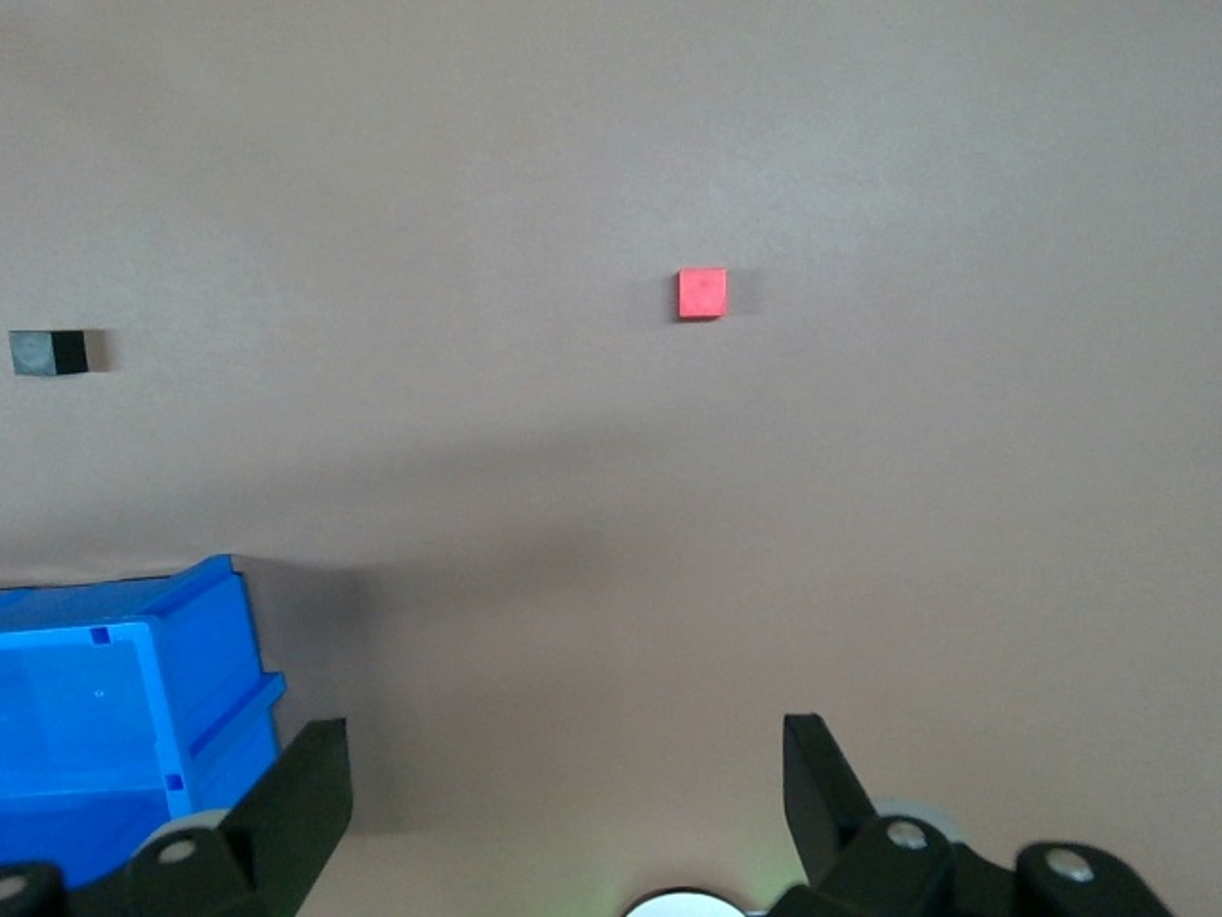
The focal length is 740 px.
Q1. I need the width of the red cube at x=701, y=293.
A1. Looks like 40 mm.

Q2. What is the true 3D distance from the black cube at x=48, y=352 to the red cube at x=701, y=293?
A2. Straight line: 530 mm.

